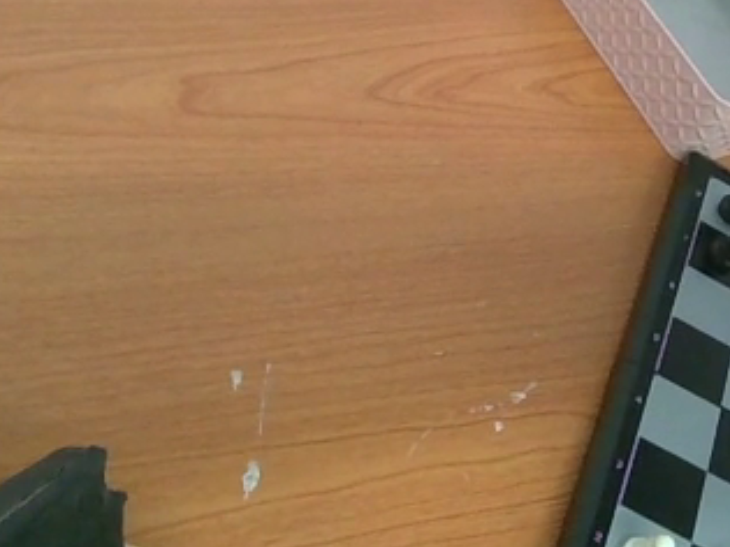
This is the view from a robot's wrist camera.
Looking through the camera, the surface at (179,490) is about 33.6 cm away.
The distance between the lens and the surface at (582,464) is 37.1 cm.
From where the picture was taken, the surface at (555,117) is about 47.3 cm away.
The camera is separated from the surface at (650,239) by 44.4 cm.
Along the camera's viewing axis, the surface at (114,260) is 37.4 cm out.
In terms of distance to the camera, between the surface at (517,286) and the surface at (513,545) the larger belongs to the surface at (517,286).
